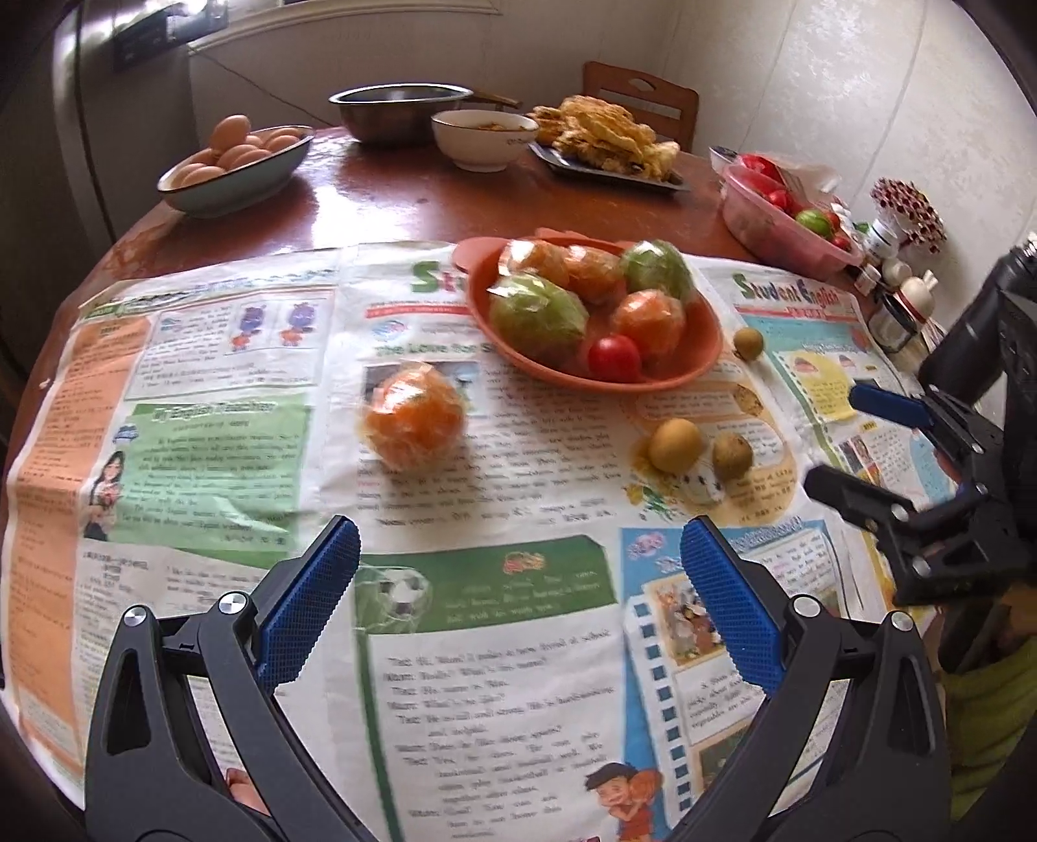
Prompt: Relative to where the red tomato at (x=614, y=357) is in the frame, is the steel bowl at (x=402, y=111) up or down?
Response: up

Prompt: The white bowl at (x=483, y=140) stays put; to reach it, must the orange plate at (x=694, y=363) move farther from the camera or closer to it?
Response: farther

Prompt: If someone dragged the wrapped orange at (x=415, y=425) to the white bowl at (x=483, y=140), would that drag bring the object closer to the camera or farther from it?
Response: farther

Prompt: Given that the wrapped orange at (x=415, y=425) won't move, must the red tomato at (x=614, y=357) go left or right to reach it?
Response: left

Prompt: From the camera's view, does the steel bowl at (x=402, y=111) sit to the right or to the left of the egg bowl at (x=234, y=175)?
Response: right

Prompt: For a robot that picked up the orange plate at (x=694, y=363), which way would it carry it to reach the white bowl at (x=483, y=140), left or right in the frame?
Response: left

